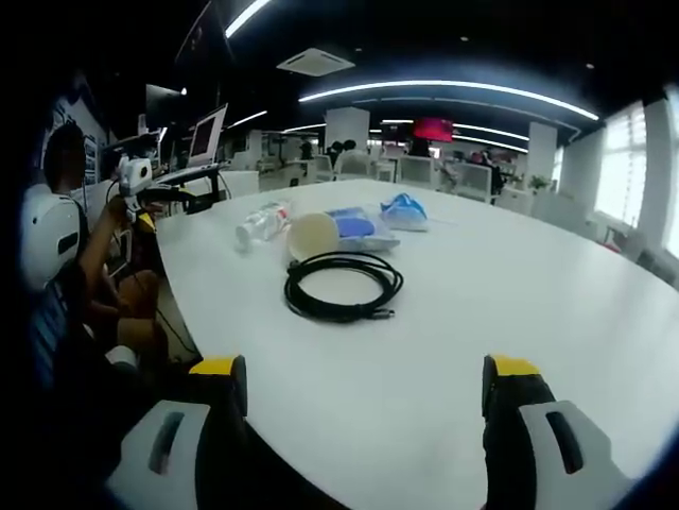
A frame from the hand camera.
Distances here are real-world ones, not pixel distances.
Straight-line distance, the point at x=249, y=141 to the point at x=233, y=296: 522.1 centimetres.
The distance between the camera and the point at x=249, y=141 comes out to 406.7 centimetres.
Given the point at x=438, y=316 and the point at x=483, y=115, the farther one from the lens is the point at x=483, y=115.
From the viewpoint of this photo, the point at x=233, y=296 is 23.5 centimetres away.
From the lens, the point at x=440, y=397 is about 14.2 centimetres away.
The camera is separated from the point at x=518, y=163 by 411.2 centimetres.
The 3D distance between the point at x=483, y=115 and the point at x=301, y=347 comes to 565.1 centimetres.
